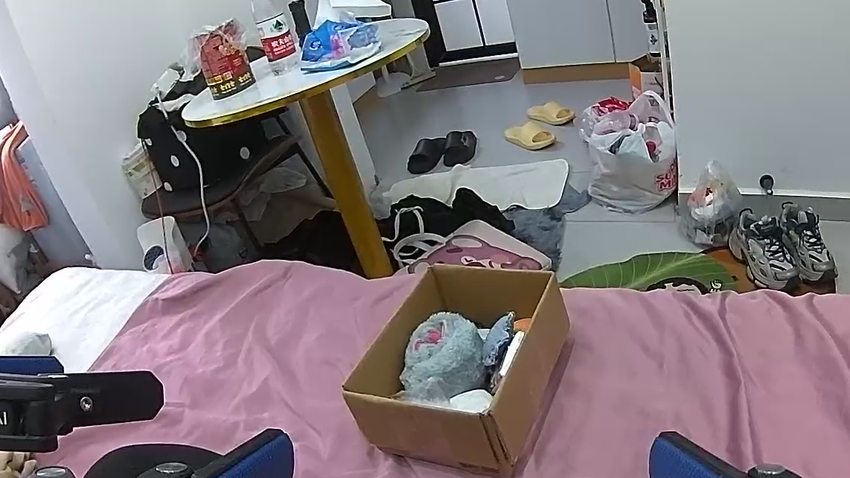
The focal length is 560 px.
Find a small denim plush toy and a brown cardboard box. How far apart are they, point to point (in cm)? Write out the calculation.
Small denim plush toy: at (443, 355), depth: about 56.1 cm
Brown cardboard box: at (488, 442), depth: about 46.2 cm
Gap across the image: about 7.8 cm
Depth gap = 56.1 - 46.2 = 9.9 cm
Distance = sqrt(gap across the image^2 + depth gap^2) = sqrt(7.8^2 + 9.9^2) = 12.6 cm
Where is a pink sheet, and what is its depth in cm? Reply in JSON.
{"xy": [835, 389], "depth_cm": 46.3}
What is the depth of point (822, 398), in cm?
46.5
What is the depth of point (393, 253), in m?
1.55
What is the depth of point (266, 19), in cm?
95.5
